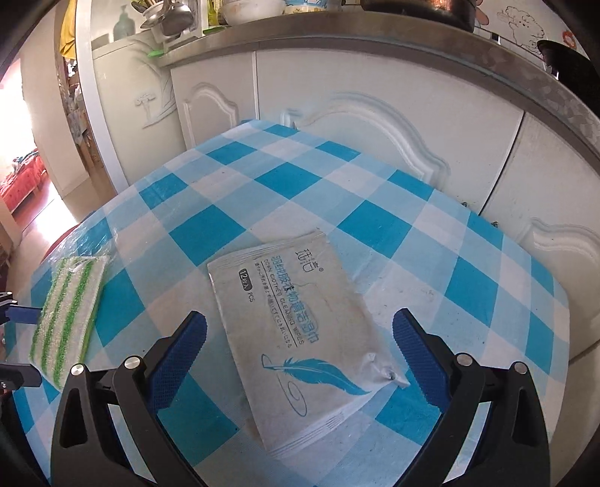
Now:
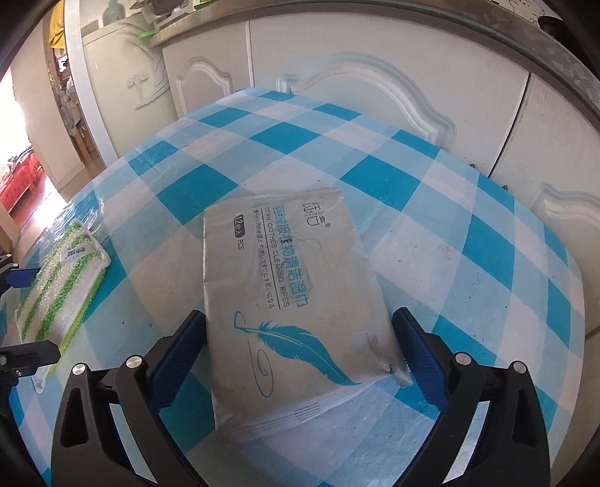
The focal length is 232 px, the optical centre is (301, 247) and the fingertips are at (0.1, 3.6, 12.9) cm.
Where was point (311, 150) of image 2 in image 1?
[312, 195]
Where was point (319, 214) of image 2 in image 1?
[312, 260]
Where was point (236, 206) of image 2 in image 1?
[239, 260]
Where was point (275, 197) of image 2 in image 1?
[273, 247]
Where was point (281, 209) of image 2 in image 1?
[278, 260]
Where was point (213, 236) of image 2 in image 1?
[224, 291]
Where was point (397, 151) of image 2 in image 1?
[392, 193]
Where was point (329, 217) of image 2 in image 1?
[321, 262]
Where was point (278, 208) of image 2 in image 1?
[275, 259]
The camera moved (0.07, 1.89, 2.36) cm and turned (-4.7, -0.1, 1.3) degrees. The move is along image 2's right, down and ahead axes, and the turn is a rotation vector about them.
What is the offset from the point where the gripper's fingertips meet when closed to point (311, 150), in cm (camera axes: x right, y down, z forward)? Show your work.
Match in image 1: (312, 195)
Lens distortion: too large to triangulate
Estimated depth ≈ 20.6 cm
Right of the camera ≈ 0.9 cm
Down from the camera ≈ -9.2 cm
Offset = (right, down, depth) - fingertips = (0.9, -9.2, 20.6) - (0.1, 3.6, 12.9) = (0.8, -12.8, 7.7) cm
Between the fingers? no
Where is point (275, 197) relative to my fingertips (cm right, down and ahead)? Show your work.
Match in image 1: (273, 247)
Lens distortion: small
Without the rotation = (273, 247) rotated by (4.7, 0.1, -1.3) degrees = (273, 229)
Parallax in y = 229 - 197 = 32 px
Pixels from centre = 229 - 247 = -18 px
Depth = (focal length · move down - pixels from centre · move ahead) / parallax = (232 · 1.89 - (-18) · 2.36) / 32 = (438.48 - (-42.48)) / 32 = 480.96 / 32 = 15.0 cm
Right of the camera = (x - centre x) · depth / focal length = (275 - 301) · 15.0 / 232 = -1.7 cm
Down from the camera = (y - centre y) · depth / focal length = (197 - 247) · 15.0 / 232 = -3.2 cm
Offset = (right, down, depth) - fingertips = (-1.7, -3.2, 15.0) - (0.1, 3.6, 12.9) = (-1.8, -6.8, 2.1) cm
Between the fingers? no
